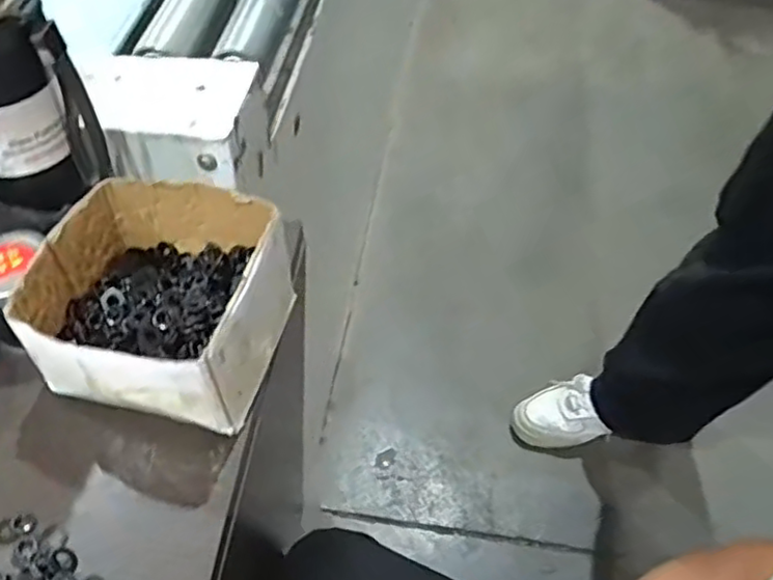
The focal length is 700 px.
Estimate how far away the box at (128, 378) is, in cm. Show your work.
Endpoints: (28, 268), (284, 330)
Real span ≈ 16.9 cm
Span in pixels = √((284 - 28)² + (330 - 268)²) = 263 px
Distance from the camera = focal length · real span / span in pixels = 700 · 16.9 / 263 = 45.0 cm
